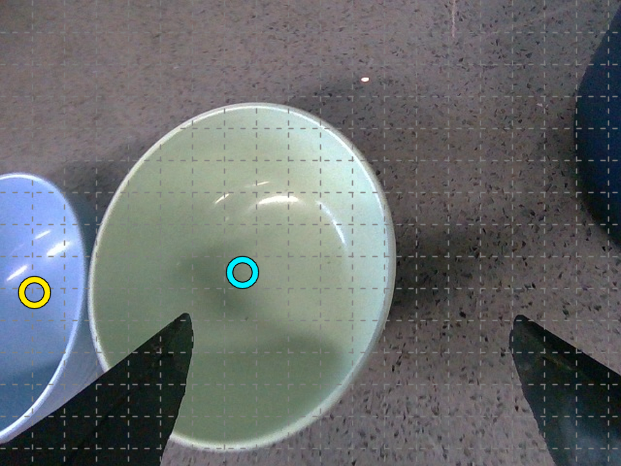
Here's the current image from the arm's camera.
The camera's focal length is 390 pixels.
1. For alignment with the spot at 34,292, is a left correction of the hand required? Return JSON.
{"result": true}
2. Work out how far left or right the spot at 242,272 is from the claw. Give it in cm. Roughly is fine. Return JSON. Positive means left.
{"left_cm": 4}
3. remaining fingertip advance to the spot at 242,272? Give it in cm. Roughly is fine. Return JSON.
{"result_cm": 8}
